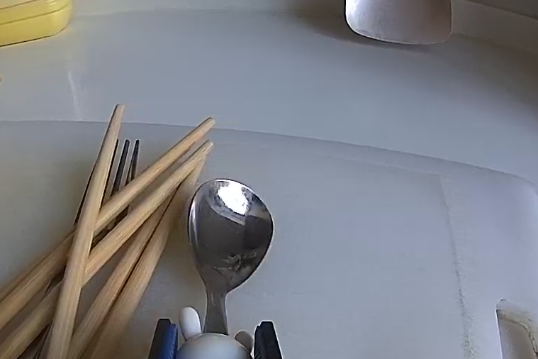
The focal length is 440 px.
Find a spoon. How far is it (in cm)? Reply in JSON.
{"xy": [220, 265], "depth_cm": 15.2}
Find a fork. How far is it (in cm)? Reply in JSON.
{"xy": [122, 163], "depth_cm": 19.2}
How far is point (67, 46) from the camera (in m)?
0.369
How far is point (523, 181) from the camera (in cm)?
18.8
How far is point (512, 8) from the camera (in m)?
0.335
